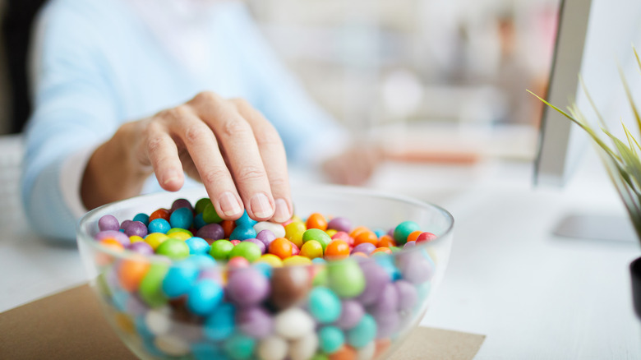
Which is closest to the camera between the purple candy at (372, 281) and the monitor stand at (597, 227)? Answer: the purple candy
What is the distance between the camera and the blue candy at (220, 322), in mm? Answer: 257mm
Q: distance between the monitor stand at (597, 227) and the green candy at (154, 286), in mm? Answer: 524mm
